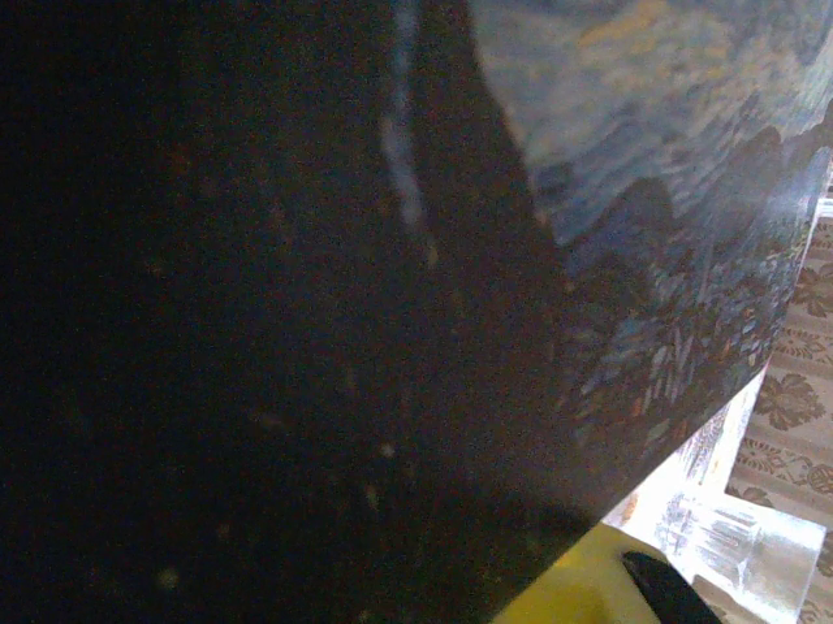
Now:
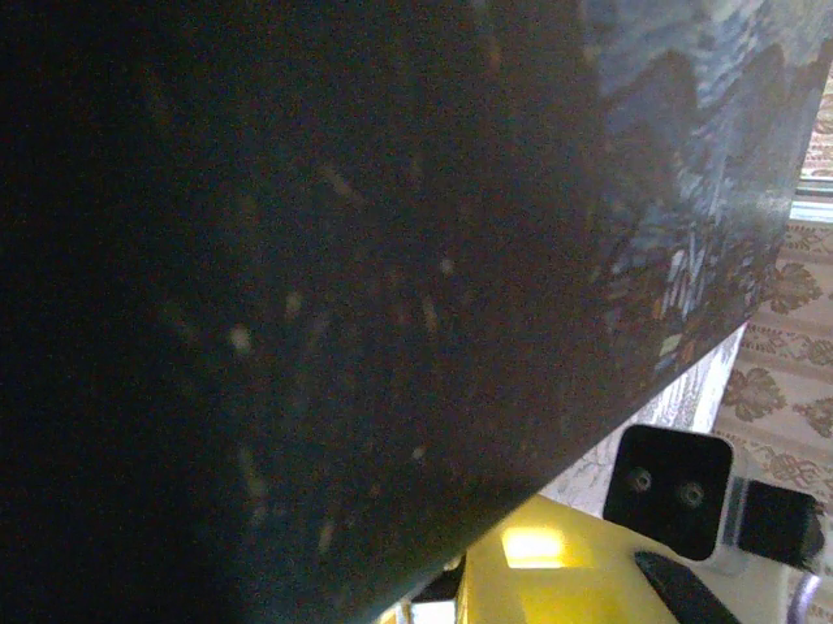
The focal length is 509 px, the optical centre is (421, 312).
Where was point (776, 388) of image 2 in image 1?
[814, 394]
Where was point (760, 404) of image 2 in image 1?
[796, 412]
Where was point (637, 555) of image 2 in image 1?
on the gripper
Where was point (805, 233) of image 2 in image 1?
out of view
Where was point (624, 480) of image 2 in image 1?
moved
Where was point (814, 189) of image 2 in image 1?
out of view
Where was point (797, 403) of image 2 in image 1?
out of view
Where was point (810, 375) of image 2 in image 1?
out of view
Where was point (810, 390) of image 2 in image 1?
out of view
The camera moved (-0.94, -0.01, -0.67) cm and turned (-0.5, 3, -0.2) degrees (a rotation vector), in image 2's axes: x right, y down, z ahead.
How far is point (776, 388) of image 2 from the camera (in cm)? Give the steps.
In image 1: (814, 394)
Lens distortion: small
Corrected for the turn = (814, 394) rotated by (0.5, -3, 0.2) degrees = (772, 388)
Shift in x = 772 - 776 = -4 px, too small to triangulate
Estimated depth ~ 60.1 cm
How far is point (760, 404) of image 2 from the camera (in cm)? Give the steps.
In image 1: (796, 412)
Lens distortion: small
Corrected for the turn = (796, 412) rotated by (0.5, -3, 0.2) degrees = (755, 405)
Shift in x = 755 - 760 = -5 px, too small to triangulate
Estimated depth ~ 60.4 cm
